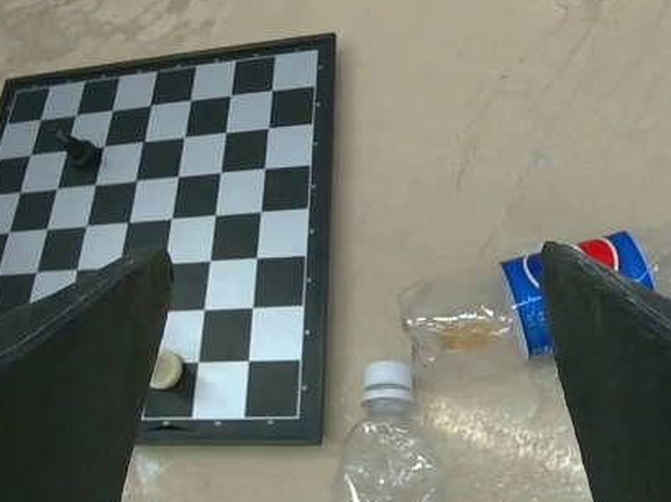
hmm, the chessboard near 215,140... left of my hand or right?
left
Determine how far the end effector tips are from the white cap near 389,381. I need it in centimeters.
approx. 25.9 cm
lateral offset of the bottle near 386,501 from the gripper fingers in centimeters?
right by 1.9 cm
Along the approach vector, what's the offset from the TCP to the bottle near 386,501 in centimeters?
approx. 1.7 cm
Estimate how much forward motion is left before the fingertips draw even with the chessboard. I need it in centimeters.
approx. 26.8 cm
